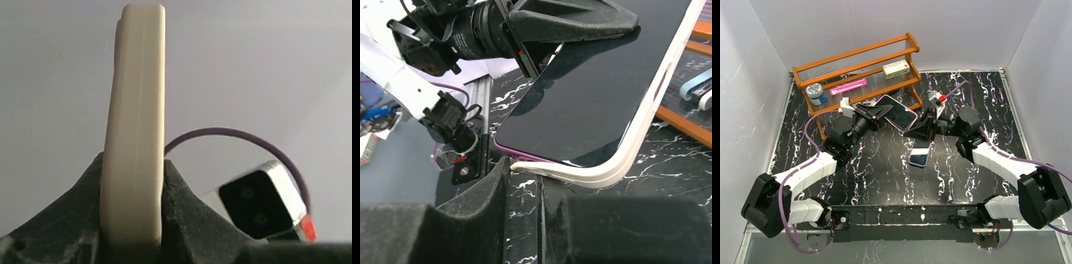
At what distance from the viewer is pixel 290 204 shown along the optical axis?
28.3 centimetres

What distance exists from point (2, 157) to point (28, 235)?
0.701 m

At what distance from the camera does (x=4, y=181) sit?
0.727 m

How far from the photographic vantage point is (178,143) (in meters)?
0.768

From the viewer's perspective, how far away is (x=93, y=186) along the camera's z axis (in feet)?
0.360

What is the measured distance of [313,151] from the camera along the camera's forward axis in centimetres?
78.5

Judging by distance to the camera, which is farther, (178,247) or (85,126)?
(85,126)

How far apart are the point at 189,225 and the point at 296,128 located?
0.726 meters

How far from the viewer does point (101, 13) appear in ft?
2.497

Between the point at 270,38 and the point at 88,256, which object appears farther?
the point at 270,38

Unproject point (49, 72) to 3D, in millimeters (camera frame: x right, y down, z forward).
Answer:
(-219, -104, 745)

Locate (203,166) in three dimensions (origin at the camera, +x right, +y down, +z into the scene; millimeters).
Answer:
(46, 59, 771)

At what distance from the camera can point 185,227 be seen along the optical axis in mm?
88

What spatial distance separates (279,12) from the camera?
793mm

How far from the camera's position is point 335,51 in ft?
2.617

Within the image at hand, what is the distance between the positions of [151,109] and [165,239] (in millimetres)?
28

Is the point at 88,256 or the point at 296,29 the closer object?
the point at 88,256

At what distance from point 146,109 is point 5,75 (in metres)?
0.704

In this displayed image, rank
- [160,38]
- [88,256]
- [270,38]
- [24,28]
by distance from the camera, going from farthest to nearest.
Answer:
[270,38] > [24,28] > [160,38] > [88,256]

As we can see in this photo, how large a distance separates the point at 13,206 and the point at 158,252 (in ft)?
2.305

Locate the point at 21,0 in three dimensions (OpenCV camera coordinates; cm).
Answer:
(-27.0, -23.0, 74.3)

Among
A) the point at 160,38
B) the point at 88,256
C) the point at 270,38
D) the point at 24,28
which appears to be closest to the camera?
the point at 88,256

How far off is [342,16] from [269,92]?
7.62 inches
